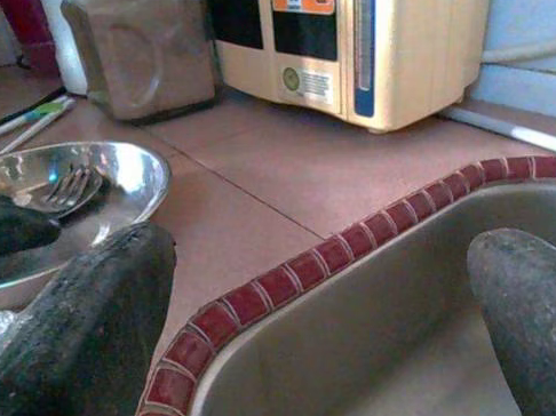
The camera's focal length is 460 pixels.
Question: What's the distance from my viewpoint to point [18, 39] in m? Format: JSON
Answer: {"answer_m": 0.603}

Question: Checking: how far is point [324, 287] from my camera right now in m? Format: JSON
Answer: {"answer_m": 0.244}

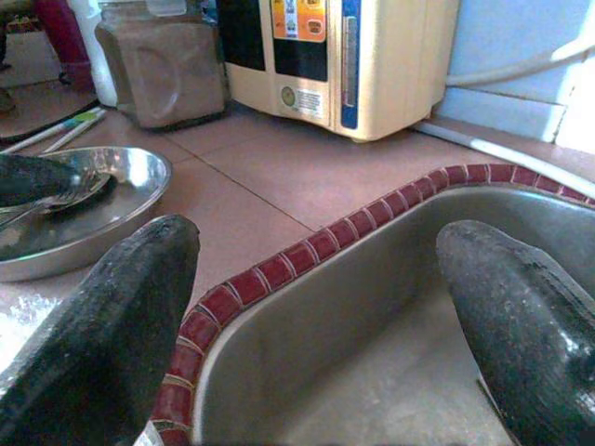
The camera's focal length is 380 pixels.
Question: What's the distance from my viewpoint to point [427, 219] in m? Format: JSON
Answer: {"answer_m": 0.305}

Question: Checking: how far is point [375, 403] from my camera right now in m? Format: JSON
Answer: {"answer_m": 0.299}

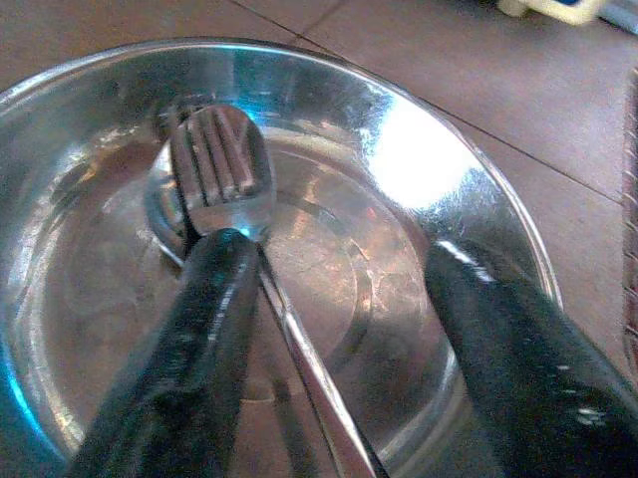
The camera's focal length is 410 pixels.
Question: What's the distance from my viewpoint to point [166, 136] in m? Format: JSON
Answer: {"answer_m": 0.137}

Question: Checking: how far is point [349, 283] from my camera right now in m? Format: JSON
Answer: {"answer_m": 0.135}

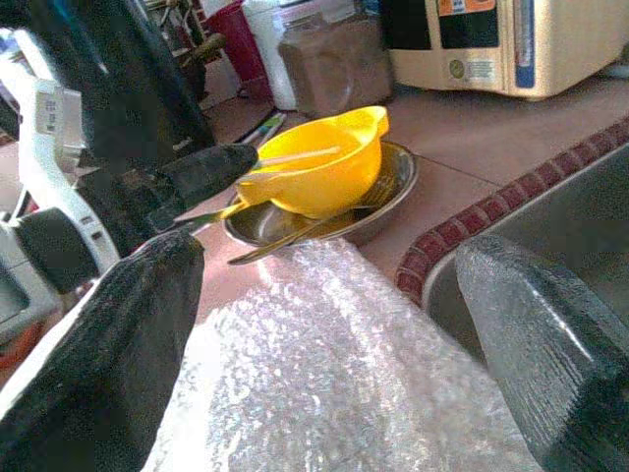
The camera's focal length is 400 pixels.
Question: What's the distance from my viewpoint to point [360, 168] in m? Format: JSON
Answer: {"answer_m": 0.287}

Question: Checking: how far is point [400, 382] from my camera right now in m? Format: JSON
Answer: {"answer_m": 0.166}

